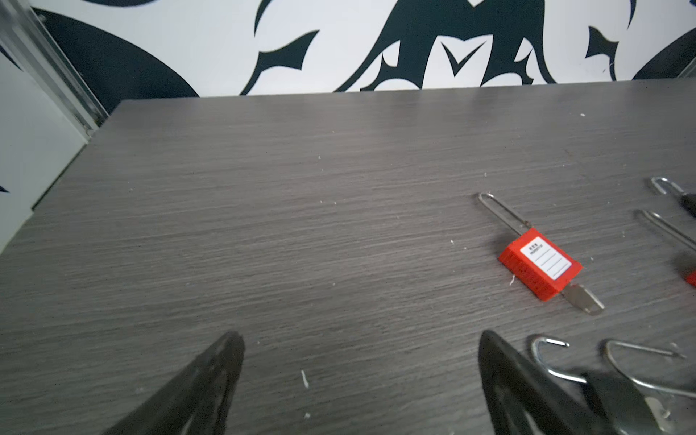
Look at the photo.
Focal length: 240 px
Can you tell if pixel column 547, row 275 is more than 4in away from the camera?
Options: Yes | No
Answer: Yes
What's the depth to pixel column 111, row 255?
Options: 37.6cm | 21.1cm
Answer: 21.1cm
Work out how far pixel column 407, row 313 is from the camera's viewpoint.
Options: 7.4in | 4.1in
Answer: 7.4in
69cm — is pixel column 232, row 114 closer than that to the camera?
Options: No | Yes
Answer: Yes
